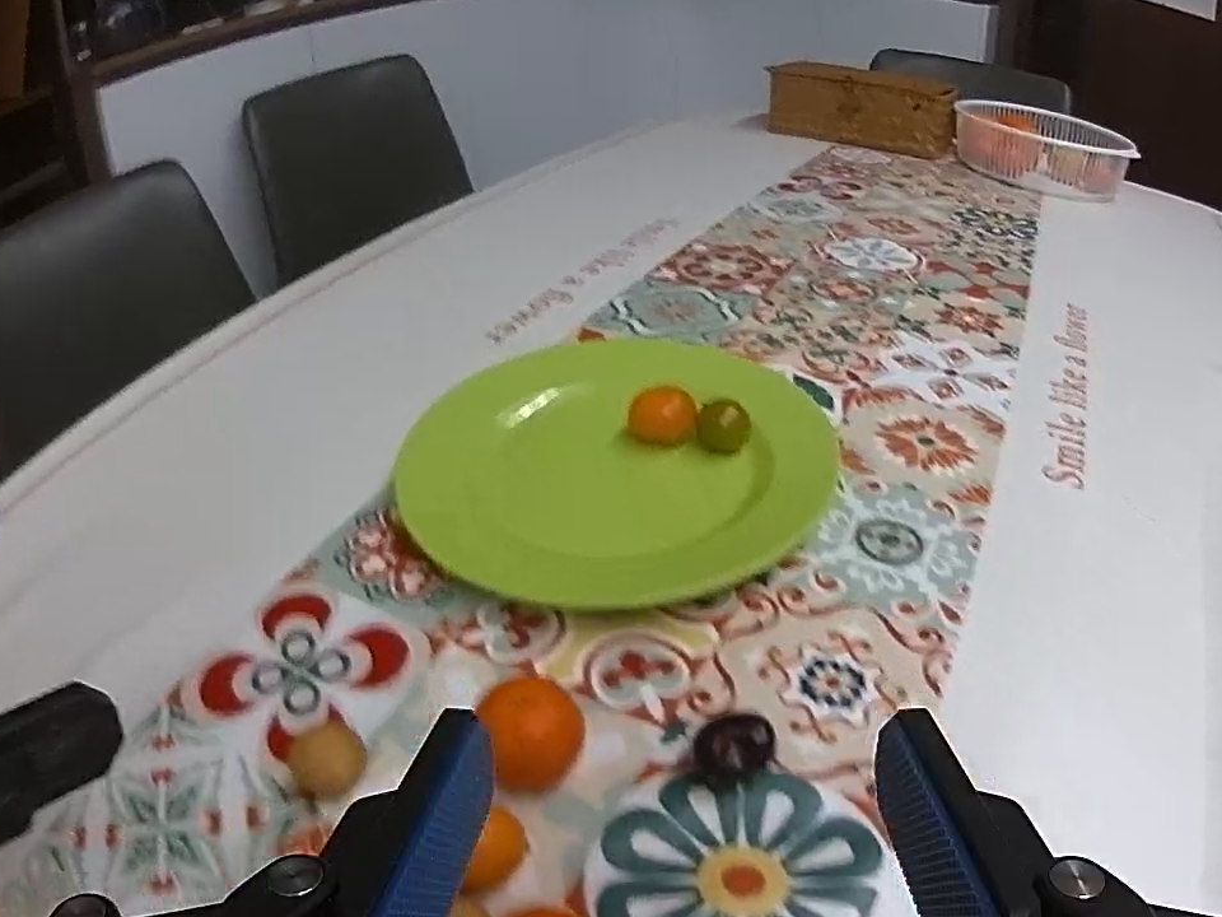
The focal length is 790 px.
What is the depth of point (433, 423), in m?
0.404
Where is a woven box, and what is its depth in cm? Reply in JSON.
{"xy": [817, 101], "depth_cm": 97.1}
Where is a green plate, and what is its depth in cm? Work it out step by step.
Position in the image: (528, 492)
Endpoints: (393, 474), (836, 474)
Size in pixels = 836 - 393 = 443 px
Actual size ≈ 21.6 cm
Depth = focal length × actual size / size in pixels = 790 × 21.6 / 443 = 38.5 cm
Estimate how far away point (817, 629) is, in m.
0.319
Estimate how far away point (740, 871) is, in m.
0.237
